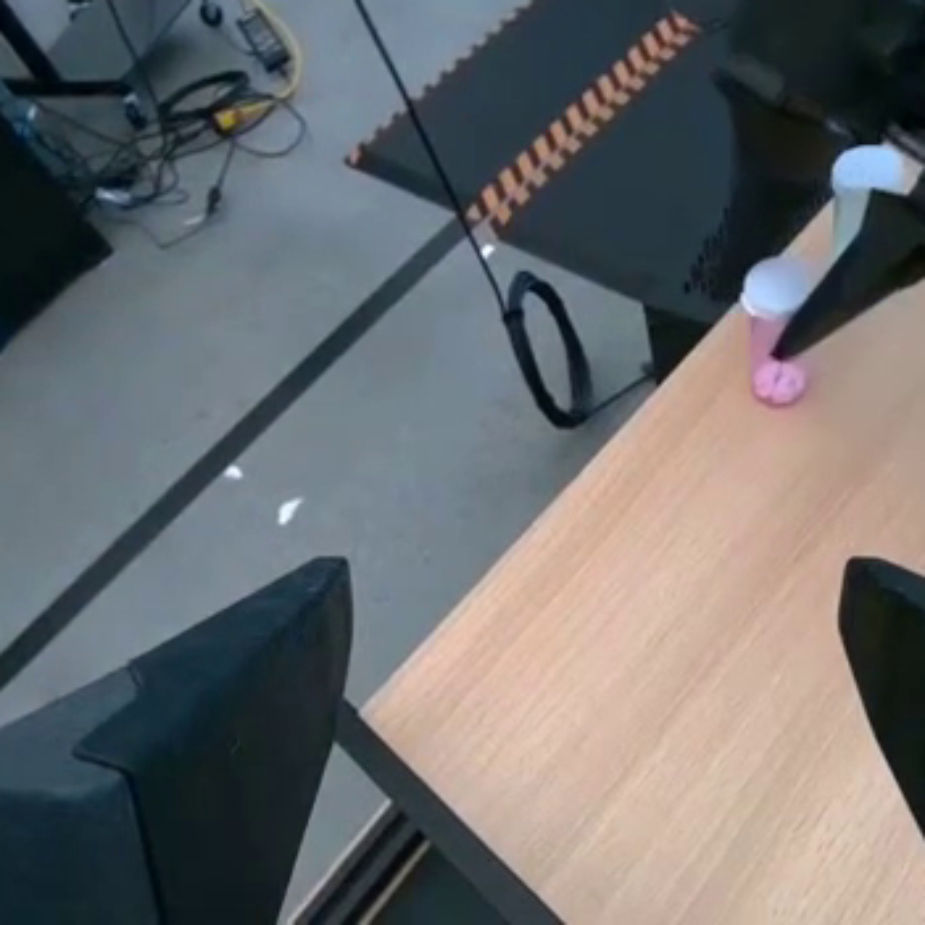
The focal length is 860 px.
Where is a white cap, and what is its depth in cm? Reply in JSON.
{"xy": [868, 169], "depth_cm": 25.9}
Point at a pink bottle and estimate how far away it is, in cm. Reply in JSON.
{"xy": [778, 278], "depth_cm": 30.8}
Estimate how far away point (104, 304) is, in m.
2.134
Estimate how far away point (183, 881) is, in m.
0.067
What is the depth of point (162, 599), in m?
1.597
